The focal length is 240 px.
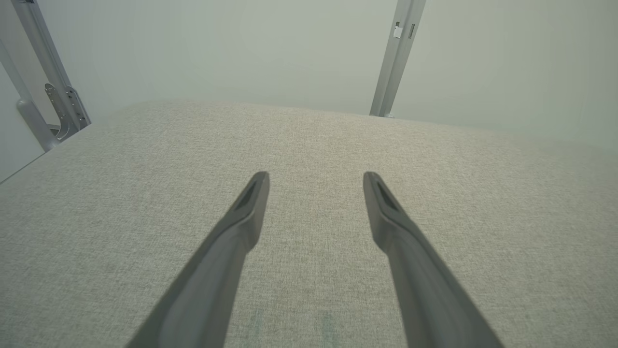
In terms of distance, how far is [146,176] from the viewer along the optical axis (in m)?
0.229

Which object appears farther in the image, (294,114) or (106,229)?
(294,114)

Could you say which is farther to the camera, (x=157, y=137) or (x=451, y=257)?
(x=157, y=137)

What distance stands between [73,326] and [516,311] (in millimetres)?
298

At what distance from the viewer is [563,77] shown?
2.130 ft

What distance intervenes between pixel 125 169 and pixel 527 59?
0.928 meters

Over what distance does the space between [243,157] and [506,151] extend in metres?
0.382

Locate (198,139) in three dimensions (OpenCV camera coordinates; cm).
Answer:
(-13.6, -3.3, 28.7)

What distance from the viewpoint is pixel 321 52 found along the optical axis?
609 millimetres

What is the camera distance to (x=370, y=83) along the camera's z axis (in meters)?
0.657

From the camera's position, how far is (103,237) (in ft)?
0.576

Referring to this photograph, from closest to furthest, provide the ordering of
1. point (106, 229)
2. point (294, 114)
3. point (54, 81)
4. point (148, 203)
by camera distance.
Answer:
point (106, 229) → point (148, 203) → point (294, 114) → point (54, 81)

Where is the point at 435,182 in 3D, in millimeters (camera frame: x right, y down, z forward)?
(140, 18, 265)

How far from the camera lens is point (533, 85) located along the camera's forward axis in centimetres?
66.4

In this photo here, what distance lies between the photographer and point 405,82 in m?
0.664

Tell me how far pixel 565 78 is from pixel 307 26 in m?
0.760

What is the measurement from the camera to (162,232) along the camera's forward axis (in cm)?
18.4

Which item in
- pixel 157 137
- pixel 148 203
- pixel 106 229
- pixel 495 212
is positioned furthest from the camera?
pixel 157 137

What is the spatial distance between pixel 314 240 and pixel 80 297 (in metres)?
0.161

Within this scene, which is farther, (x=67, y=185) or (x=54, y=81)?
(x=54, y=81)

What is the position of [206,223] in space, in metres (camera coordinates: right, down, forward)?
(-0.085, 0.046, 0.194)

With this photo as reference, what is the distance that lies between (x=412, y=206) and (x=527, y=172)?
20.7cm

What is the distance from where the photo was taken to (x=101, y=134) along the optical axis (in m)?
0.284
